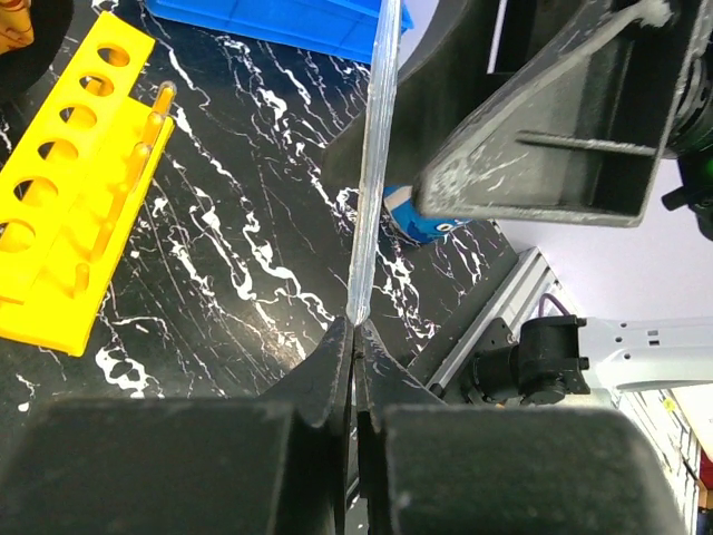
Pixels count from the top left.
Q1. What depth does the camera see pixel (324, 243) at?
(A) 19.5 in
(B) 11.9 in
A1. (A)

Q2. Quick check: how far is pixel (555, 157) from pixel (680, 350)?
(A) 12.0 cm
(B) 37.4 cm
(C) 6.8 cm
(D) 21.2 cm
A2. (B)

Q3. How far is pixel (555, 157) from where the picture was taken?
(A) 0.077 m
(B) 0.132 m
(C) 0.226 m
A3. (B)

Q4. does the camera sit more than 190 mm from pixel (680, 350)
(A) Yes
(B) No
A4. (A)

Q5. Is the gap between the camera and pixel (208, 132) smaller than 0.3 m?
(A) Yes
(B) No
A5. (B)

